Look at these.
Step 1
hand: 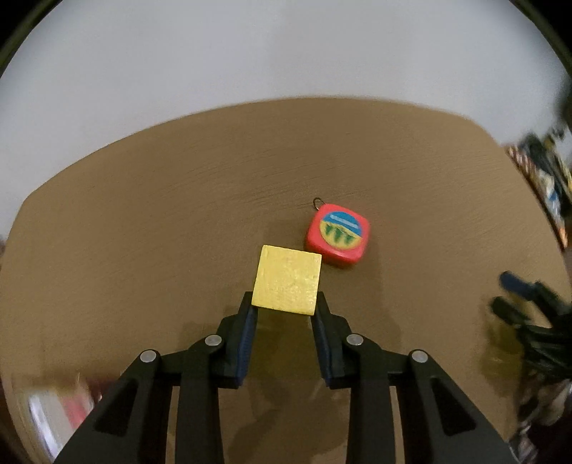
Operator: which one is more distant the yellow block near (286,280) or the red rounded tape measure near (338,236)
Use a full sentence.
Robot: Of the yellow block near (286,280) and the red rounded tape measure near (338,236), the camera is farther from the red rounded tape measure.
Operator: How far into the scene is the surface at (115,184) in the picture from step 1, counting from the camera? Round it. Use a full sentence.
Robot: The surface at (115,184) in the picture from step 1 has a depth from the camera of 8 in.
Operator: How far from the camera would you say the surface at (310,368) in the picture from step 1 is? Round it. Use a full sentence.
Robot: The range from the camera to the surface at (310,368) in the picture from step 1 is 5 in.
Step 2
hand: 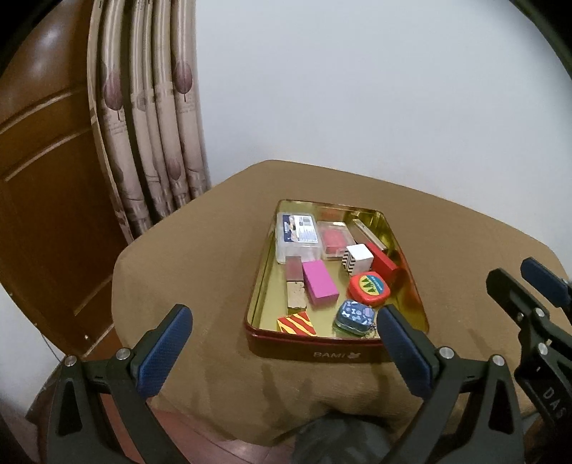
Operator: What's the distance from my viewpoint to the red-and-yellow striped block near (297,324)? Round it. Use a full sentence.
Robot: The camera's distance to the red-and-yellow striped block near (297,324) comes out to 8 in.
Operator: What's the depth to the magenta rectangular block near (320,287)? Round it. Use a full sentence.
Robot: Relative to the camera, the magenta rectangular block near (320,287) sits at a depth of 10 in.
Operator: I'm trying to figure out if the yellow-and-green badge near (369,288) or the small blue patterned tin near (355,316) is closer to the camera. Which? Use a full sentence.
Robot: Of the yellow-and-green badge near (369,288) and the small blue patterned tin near (355,316), nearest the camera position is the small blue patterned tin.
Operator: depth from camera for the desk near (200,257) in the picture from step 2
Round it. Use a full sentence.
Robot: The camera sees the desk near (200,257) in the picture from step 2 at a depth of 13 in.
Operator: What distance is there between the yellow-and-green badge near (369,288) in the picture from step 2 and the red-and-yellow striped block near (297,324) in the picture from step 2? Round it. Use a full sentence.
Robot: As the crow flies, the yellow-and-green badge near (369,288) in the picture from step 2 to the red-and-yellow striped block near (297,324) in the picture from step 2 is 4 in.
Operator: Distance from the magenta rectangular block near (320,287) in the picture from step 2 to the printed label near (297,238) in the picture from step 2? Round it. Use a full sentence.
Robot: The estimated distance from the magenta rectangular block near (320,287) in the picture from step 2 to the printed label near (297,238) in the picture from step 2 is 3 in.
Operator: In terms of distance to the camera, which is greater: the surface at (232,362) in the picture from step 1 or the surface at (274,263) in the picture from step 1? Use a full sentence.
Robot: When the surface at (232,362) in the picture from step 1 and the surface at (274,263) in the picture from step 1 are compared by camera distance, the farther is the surface at (274,263) in the picture from step 1.
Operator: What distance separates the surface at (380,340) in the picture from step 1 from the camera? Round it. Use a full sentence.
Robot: The surface at (380,340) in the picture from step 1 lies at roughly 6 in from the camera.
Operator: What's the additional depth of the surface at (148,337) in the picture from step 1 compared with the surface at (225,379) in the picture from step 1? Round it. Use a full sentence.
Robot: Along the optical axis, the surface at (148,337) in the picture from step 1 is offset behind the surface at (225,379) in the picture from step 1 by 3 in.
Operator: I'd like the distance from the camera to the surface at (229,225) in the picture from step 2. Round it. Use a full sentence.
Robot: The surface at (229,225) in the picture from step 2 sits 16 in from the camera.
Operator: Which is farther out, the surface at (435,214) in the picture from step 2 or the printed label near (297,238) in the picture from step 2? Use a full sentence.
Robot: Seen from the camera, of the surface at (435,214) in the picture from step 2 and the printed label near (297,238) in the picture from step 2 the further one is the surface at (435,214) in the picture from step 2.
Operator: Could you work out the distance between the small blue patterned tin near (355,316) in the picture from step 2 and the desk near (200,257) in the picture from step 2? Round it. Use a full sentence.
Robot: The vector from the small blue patterned tin near (355,316) in the picture from step 2 to the desk near (200,257) in the picture from step 2 has a length of 10 in.
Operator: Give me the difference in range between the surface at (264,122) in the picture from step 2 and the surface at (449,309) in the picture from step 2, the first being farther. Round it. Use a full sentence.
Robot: Behind the surface at (449,309) in the picture from step 2, at a greater camera distance, sits the surface at (264,122) in the picture from step 2, by 17 in.
